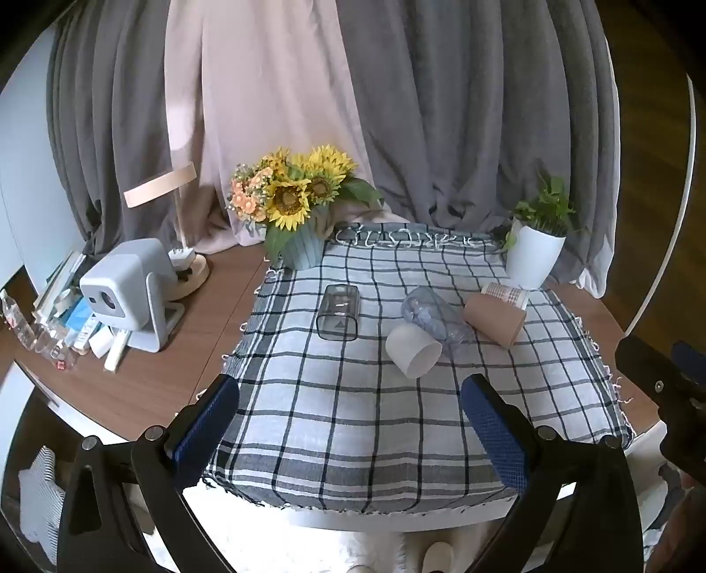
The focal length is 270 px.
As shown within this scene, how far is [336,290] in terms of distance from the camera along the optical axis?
519 millimetres

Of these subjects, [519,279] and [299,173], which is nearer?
[299,173]

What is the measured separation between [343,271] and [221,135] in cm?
45.1

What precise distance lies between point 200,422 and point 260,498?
1.013ft

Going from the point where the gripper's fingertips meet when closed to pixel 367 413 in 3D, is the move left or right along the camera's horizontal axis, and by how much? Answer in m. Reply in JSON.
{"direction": "right", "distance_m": 0.025}

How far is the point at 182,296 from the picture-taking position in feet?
1.814

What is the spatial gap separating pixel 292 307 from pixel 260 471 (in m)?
0.313

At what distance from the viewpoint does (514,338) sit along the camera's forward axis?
1.361ft

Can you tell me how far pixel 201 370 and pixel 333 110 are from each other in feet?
1.933

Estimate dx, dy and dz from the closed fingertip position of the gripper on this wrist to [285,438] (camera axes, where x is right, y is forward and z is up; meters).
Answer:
(-0.083, 0.185, -0.148)

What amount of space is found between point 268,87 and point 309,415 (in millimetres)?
660

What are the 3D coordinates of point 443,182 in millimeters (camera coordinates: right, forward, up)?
(235, 608, 294)

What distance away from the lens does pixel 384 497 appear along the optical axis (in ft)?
0.835

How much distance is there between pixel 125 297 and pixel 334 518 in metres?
0.455

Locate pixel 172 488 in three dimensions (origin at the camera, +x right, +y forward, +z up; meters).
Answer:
(-0.043, 0.043, -0.046)

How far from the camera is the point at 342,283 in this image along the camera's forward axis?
0.579m

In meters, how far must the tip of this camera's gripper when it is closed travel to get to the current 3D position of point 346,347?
0.315

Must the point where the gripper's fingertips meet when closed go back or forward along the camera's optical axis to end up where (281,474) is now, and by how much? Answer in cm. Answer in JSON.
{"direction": "forward", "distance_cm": 14.6}

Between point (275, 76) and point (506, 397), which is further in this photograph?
point (275, 76)

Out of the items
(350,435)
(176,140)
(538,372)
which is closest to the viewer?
(350,435)

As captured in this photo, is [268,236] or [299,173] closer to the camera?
[299,173]

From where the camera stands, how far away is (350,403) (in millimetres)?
359

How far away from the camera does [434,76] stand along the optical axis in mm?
416

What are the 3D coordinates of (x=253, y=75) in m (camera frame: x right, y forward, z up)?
(-0.214, 0.423, 0.501)

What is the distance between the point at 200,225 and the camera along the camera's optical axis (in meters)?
0.705

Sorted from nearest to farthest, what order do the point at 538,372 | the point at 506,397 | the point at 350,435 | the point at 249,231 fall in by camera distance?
the point at 350,435 < the point at 506,397 < the point at 538,372 < the point at 249,231

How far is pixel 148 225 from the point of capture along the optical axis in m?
0.684
